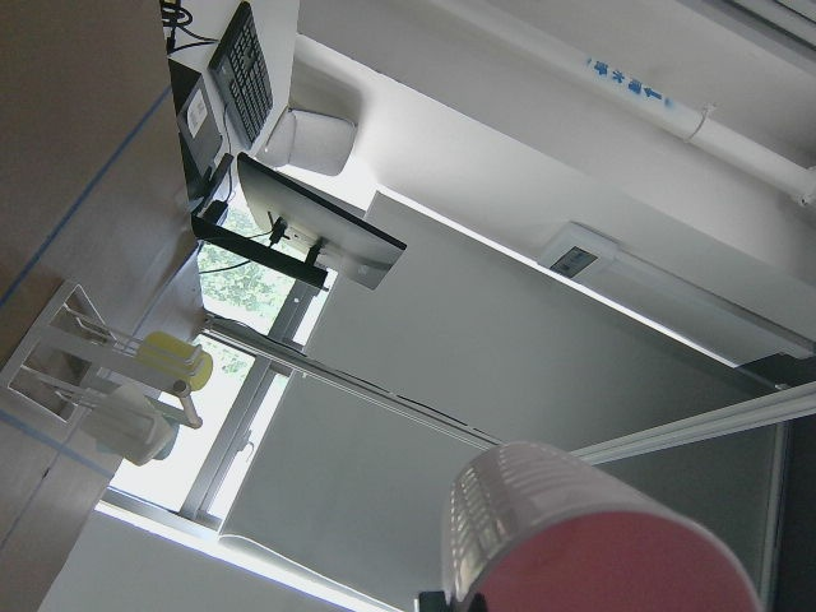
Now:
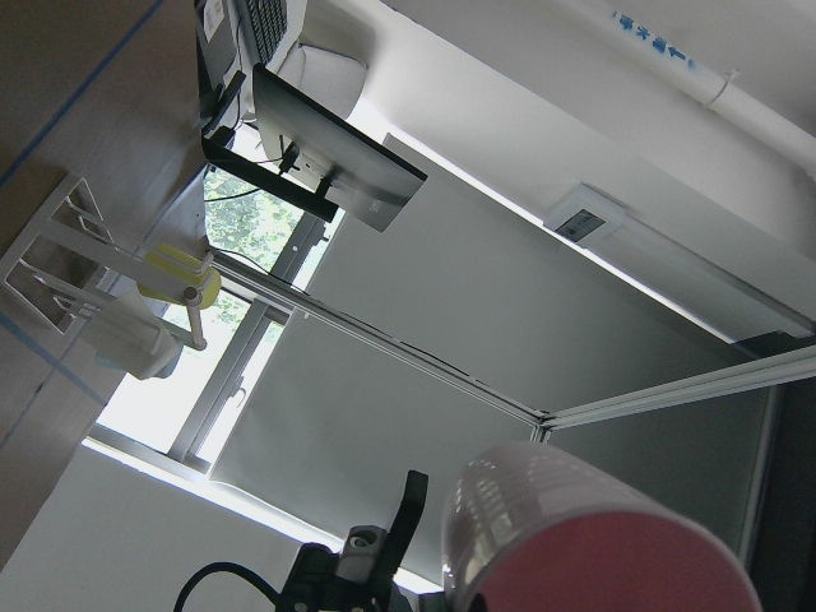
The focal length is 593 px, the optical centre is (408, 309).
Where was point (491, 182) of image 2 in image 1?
[483, 225]
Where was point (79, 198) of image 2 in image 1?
[76, 300]
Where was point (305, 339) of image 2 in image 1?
[306, 395]
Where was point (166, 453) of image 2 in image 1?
[177, 511]
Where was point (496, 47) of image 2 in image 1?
[477, 100]
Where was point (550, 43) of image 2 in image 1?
[529, 92]
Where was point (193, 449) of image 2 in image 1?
[204, 506]
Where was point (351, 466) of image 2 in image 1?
[361, 515]
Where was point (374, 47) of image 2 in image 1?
[361, 107]
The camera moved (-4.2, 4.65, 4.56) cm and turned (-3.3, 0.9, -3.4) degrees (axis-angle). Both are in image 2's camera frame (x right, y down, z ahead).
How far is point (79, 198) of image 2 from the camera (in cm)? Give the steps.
Match in image 1: (76, 300)
Lens distortion: small
Without the rotation = (76, 300) rotated by (3.3, -0.9, 3.4) degrees = (65, 245)
Shift in y = 245 − 198 = 47 px
Pixels from centre = 245 − 309 = -64 px
Depth = (focal length × move down − pixels from centre × move ahead) / shift = (593 × 4.65 − (-64) × 4.56) / 47 = (2757.45 − (-291.84)) / 47 = 3049.29 / 47 = 64.9 cm
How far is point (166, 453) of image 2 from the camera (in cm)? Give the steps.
Match in image 1: (177, 511)
Lens distortion: small
Without the rotation = (177, 511) rotated by (3.3, -0.9, 3.4) degrees = (160, 461)
Shift in y = 461 − 453 = 8 px, too small to triangulate
Depth by eye ≈ 247.2 cm
